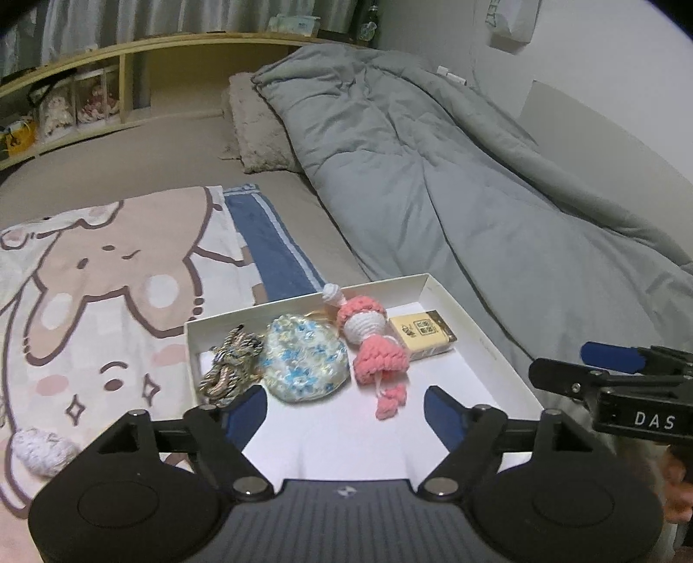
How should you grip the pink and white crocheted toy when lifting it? Gently, around its soft body.
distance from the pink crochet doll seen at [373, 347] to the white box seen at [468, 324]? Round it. 14 centimetres
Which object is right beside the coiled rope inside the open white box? A rounded, blue-and-yellow patterned bundle is right next to the coiled rope.
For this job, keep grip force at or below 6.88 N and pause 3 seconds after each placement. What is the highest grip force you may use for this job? The highest grip force I may use is 6.88 N.
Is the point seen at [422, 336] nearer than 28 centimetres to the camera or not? no
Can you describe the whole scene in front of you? I am looking at a bed with an open white box on it, holding a few small items such as a coiled rope and a crocheted toy. A cartoon-print blanket lies to the left and a large grey quilt is bunched up to the right. A shelf with small items runs along the back, and my black gripper is at the bottom of the view.
